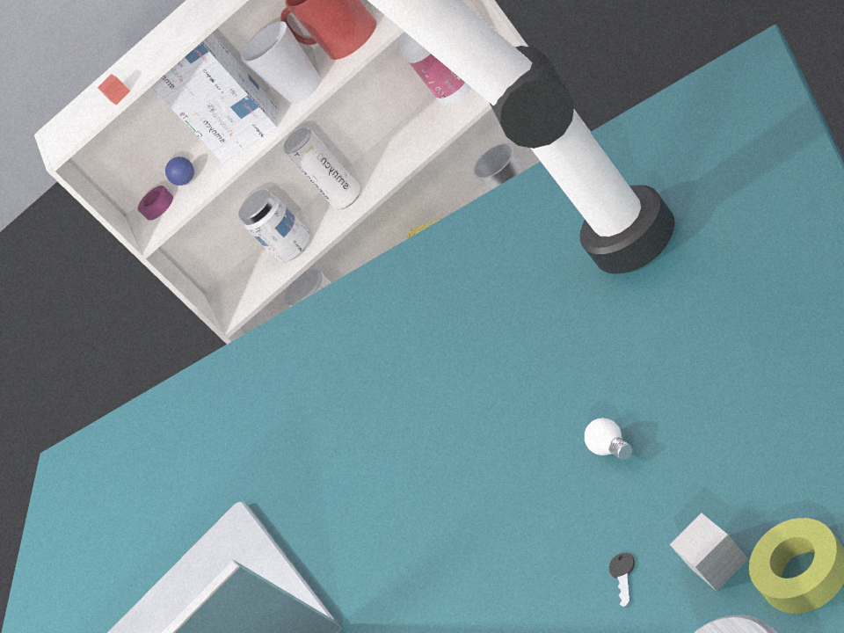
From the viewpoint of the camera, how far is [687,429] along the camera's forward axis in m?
1.146

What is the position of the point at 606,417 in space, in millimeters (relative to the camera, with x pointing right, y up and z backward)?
(150, -82, -1210)

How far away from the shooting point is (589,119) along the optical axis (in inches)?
109.18

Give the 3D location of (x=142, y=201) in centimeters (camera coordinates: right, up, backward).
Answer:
(-41.7, 17.1, -222.0)

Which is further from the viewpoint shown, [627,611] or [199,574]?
[199,574]

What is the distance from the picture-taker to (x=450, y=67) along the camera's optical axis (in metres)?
1.195

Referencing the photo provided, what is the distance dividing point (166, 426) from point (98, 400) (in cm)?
163.6

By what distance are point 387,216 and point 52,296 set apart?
1533 millimetres

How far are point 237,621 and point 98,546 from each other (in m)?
0.496

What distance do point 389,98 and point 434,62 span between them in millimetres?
119

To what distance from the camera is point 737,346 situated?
117.3 centimetres

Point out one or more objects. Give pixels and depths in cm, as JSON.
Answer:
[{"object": "cube", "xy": [709, 551], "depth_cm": 101.4}]

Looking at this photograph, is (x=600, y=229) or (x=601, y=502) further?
(x=600, y=229)

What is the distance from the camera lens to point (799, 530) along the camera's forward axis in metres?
0.997

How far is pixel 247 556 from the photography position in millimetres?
1354

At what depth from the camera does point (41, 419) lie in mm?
3292

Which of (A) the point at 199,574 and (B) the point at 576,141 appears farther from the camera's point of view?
(A) the point at 199,574

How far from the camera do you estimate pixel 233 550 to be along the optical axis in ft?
4.500
